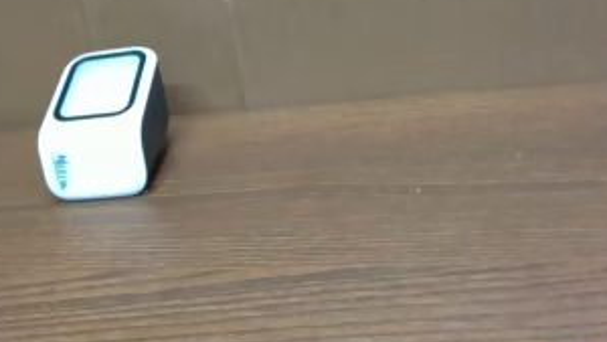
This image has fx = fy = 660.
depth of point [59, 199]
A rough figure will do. Around 54 centimeters.
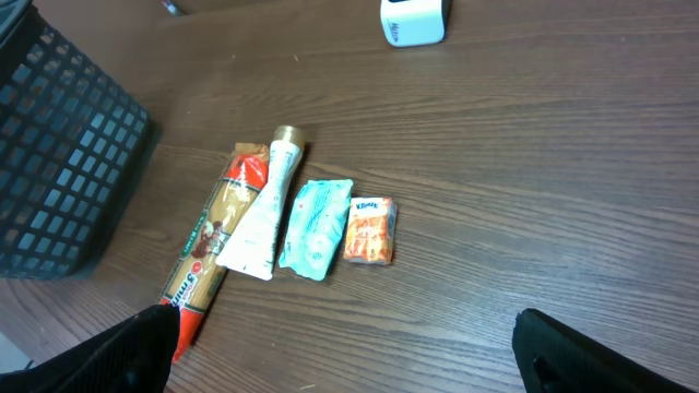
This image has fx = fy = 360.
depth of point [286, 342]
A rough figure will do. Around 42 centimeters.
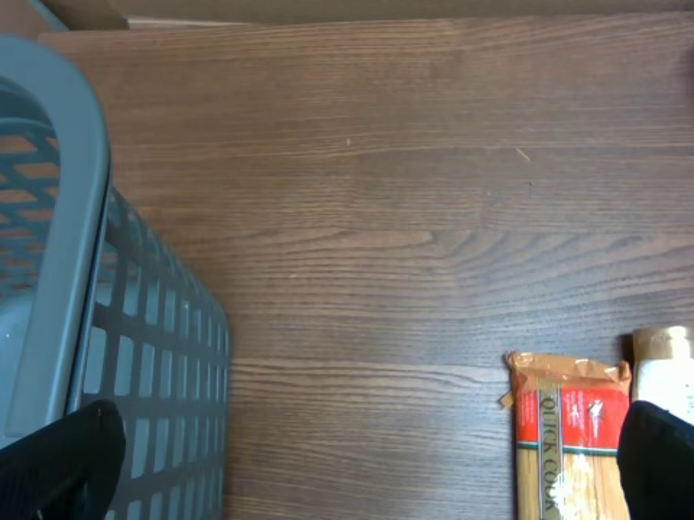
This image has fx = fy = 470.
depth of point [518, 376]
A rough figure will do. Around 37 centimeters.
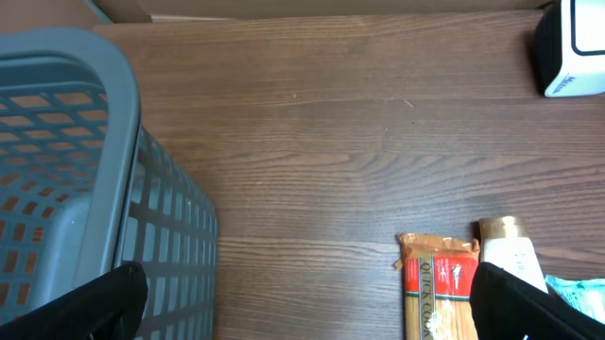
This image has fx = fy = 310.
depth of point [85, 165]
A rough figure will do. Around 34 centimeters.
